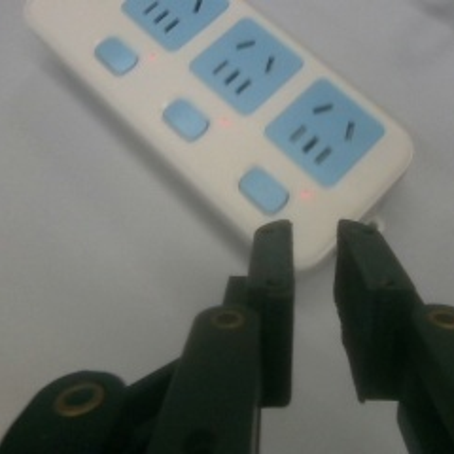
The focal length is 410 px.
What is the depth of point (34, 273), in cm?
17.4
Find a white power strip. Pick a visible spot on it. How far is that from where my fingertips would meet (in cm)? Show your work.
Where the fingertips would meet: at (310, 250), depth ≈ 11.2 cm
White power strip: at (288, 150), depth ≈ 15.4 cm
Ahead = object depth - fingertip depth = 15.4 - 11.2 = 4.2 cm
Right of the fingertips ≈ -0.5 cm
Down from the fingertips ≈ -3.5 cm
Total distance = √(ahead² + right² + down²) = √(4.2² + (-0.5)² + (-3.5)²) = 5.5 cm
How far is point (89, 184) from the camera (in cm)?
18.4
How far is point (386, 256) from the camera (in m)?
0.085
